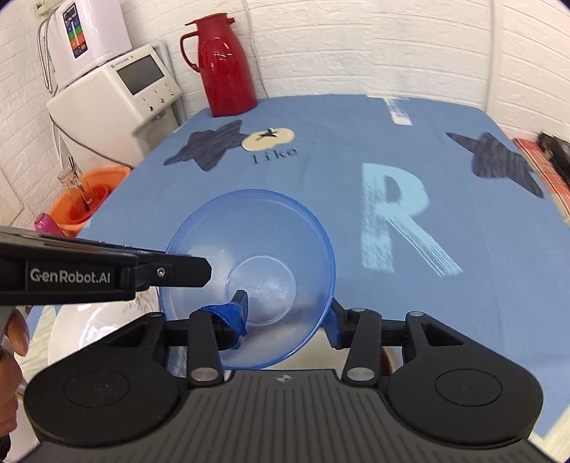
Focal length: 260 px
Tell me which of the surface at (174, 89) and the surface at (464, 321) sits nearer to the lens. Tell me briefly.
Looks like the surface at (464, 321).
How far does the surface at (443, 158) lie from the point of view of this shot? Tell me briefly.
It's about 39.2 centimeters away.
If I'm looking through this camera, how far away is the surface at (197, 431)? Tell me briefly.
Maybe 3.8 centimeters.
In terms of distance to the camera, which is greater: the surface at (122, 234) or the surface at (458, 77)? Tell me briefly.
The more distant is the surface at (458, 77).
